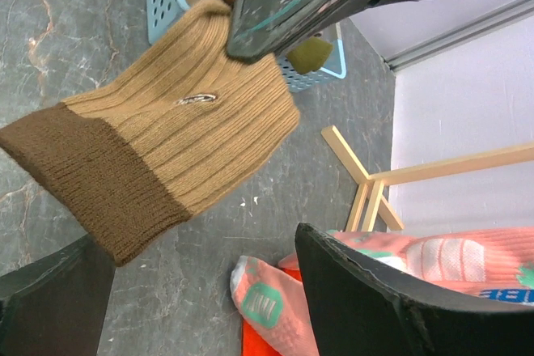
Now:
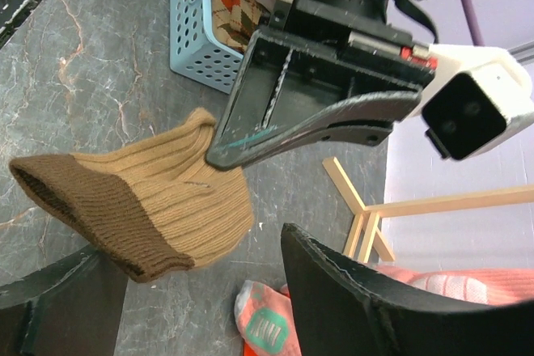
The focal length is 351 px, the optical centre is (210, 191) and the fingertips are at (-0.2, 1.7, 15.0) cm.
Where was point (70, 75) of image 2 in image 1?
[41, 56]
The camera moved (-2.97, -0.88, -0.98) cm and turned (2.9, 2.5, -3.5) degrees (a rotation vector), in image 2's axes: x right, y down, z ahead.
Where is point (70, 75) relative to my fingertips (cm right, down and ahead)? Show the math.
In image 1: (41, 56)
Lens distortion: small
Corrected for the turn = (41, 56) rotated by (-2.9, -2.5, 3.5) degrees = (33, 63)
Shift in x = 33 - 70 = -37 px
Pixels from centre = 33 - 210 = -177 px
Depth = (focal length * move right - pixels from centre * move ahead) / shift = (351 * (-2.97) - (-177) * (-0.98)) / (-37) = (-1042.47 - 173.46) / (-37) = -1215.93 / (-37) = 32.9 cm
Right of the camera = (x - centre x) * depth / focal length = (70 - 210) * 32.9 / 351 = -13.1 cm
Down from the camera = (y - centre y) * depth / focal length = (75 - 191) * 32.9 / 351 = -10.9 cm
Offset = (right, down, depth) - fingertips = (-13.1, -10.9, 32.9) - (-0.2, 1.7, 15.0) = (-12.9, -12.6, 17.9) cm
Would closing now pinch that exact spot? no
